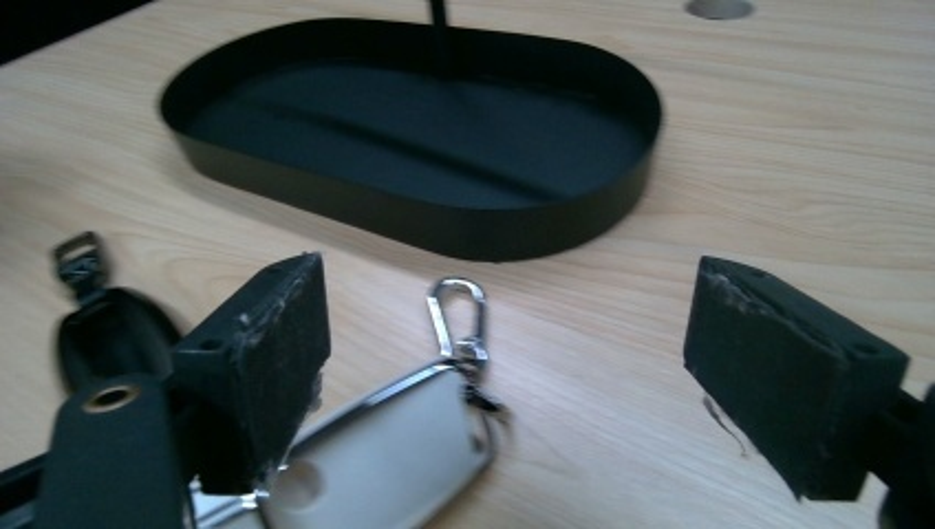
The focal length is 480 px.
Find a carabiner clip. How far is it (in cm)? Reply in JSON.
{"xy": [466, 349], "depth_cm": 17.8}
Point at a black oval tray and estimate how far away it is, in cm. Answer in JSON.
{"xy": [461, 137], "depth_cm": 27.4}
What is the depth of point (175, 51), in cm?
40.4
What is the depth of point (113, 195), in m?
0.27
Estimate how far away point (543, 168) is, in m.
0.25
